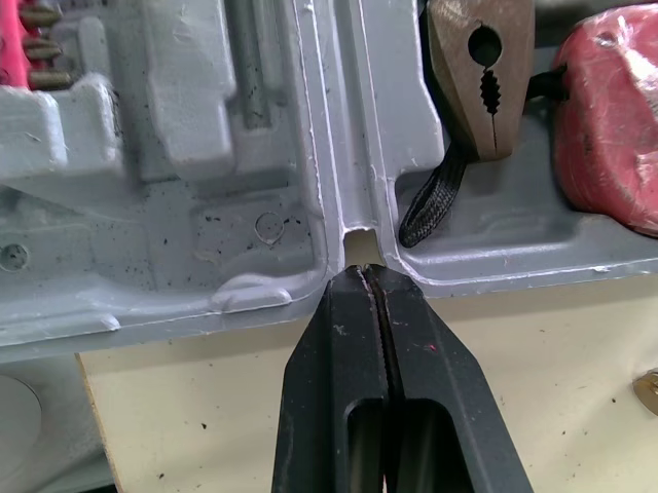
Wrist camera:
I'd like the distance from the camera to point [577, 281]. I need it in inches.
Point [577, 281] lies at roughly 4in from the camera.
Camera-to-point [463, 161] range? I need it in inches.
The picture puts point [463, 161] at a depth of 4in.
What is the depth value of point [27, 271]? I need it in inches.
In camera coordinates, point [27, 271] has a depth of 4in.
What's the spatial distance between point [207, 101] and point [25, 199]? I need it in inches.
The distance separating point [207, 101] and point [25, 199] is roughly 2in.
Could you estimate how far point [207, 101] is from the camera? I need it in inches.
Judging by eye, point [207, 101] is 4in from the camera.
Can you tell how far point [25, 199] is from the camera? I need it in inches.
The depth of point [25, 199] is 4in.
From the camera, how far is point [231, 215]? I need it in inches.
From the lens, point [231, 215] is about 4in away.
